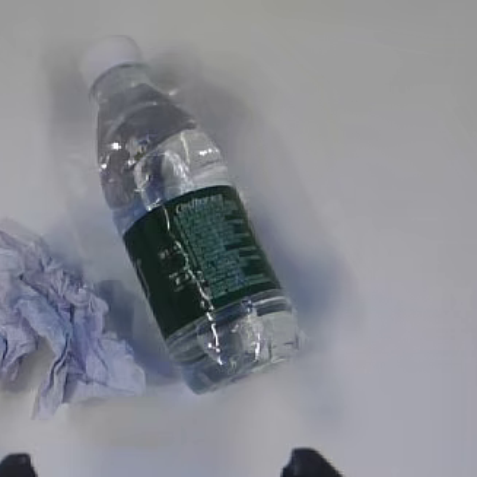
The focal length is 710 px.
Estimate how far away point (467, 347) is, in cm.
34.7
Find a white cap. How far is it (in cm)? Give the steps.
Location: (110, 51)
Edge pixels: (81, 71), (134, 44)
Size in pixels = sqrt((134 - 81)^2 + (71 - 44)^2) = 59 px
Physical size: about 2.9 cm
Distance from the camera = focal length * physical size / size in pixels = 710 * 2.9 / 59 = 34.9 cm
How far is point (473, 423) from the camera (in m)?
0.342
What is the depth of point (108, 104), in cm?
34.6
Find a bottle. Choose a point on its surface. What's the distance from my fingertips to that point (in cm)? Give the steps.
Where the fingertips would meet: at (153, 474), depth: about 12.1 cm
Bottle: at (223, 312), depth: about 30.7 cm
Ahead = object depth - fingertip depth = 30.7 - 12.1 = 18.6 cm
Right of the fingertips: about 2.8 cm
Down from the fingertips: about -3.0 cm
Straight-line distance = sqrt(ahead^2 + right^2 + down^2) = sqrt(18.6^2 + 2.8^2 + (-3.0)^2) = 19.0 cm
